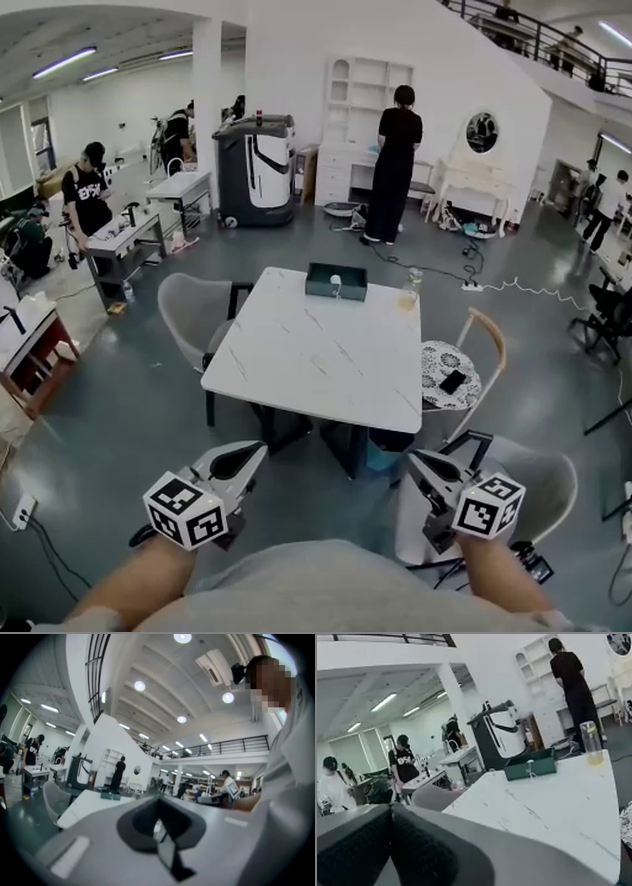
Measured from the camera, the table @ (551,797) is 0.7m away.
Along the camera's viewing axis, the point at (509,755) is 3.0m out.
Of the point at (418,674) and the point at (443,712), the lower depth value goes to the point at (418,674).
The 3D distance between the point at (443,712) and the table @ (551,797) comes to 6.6m.
